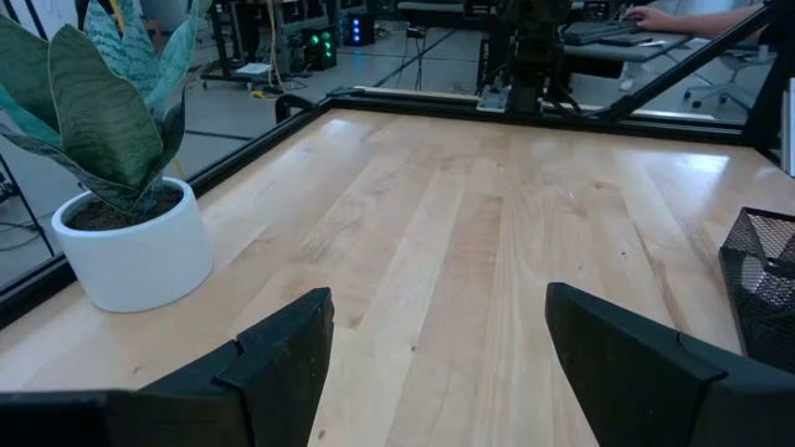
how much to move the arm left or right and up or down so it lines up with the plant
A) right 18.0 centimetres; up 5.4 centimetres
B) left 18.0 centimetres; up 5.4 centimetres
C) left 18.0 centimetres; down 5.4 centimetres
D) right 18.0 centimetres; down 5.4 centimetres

B

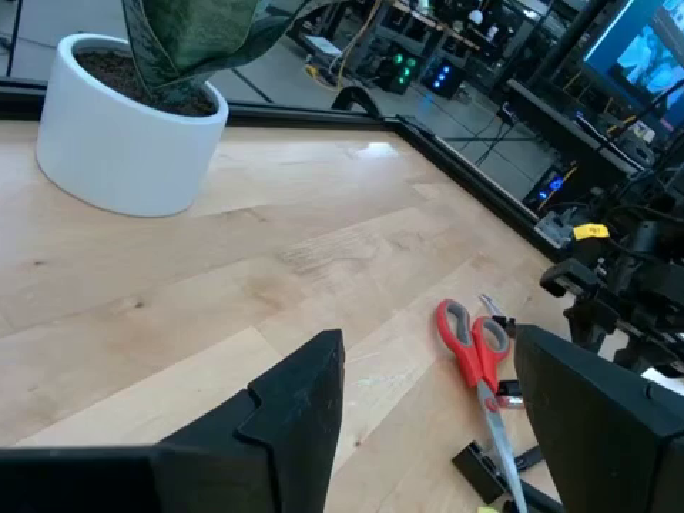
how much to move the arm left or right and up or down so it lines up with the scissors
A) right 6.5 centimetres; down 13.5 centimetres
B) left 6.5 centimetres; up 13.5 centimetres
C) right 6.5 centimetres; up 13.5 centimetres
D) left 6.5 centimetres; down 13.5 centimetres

A

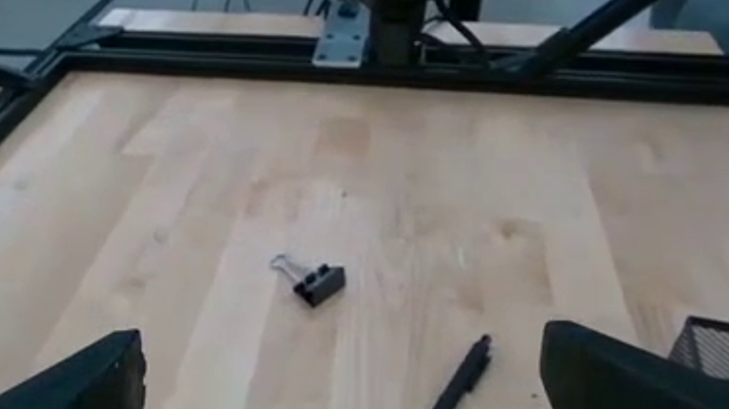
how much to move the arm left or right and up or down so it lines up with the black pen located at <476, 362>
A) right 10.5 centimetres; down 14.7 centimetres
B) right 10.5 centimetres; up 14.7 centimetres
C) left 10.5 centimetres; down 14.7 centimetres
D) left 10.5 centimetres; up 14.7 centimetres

A

